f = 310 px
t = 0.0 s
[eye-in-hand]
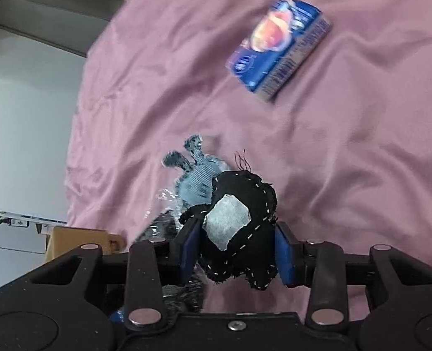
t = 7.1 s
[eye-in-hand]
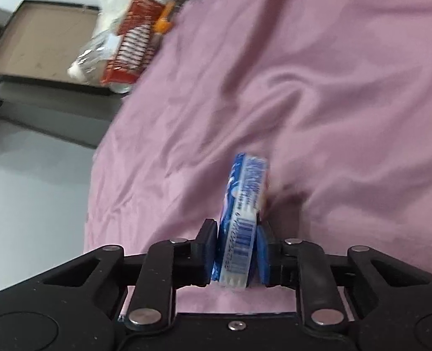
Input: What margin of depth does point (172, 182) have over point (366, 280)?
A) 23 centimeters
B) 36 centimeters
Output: A
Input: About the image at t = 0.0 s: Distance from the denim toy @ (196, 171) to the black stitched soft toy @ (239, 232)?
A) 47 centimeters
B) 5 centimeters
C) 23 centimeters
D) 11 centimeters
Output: D
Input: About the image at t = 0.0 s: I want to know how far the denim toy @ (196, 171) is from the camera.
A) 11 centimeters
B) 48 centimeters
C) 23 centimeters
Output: C
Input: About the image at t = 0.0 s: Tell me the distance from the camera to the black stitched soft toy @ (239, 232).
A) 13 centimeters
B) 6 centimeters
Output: A
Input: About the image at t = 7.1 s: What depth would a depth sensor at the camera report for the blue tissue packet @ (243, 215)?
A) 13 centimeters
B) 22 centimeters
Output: A
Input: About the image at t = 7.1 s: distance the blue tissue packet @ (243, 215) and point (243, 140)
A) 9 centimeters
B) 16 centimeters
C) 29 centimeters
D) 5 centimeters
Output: A
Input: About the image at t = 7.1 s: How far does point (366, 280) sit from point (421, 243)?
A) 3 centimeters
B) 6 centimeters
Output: B
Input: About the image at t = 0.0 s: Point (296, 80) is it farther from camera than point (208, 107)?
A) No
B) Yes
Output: A
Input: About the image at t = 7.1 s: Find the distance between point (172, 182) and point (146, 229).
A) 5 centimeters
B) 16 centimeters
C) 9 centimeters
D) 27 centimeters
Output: C
